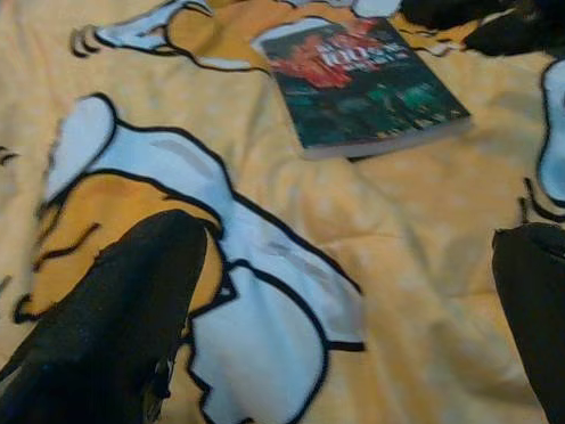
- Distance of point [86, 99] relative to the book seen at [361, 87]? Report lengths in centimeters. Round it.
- roughly 24 centimeters
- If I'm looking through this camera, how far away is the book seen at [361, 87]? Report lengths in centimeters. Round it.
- The camera is 41 centimeters from the book seen at [361, 87].
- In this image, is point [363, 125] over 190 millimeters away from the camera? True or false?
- True.
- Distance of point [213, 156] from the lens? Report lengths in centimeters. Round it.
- Depth: 36 centimeters.
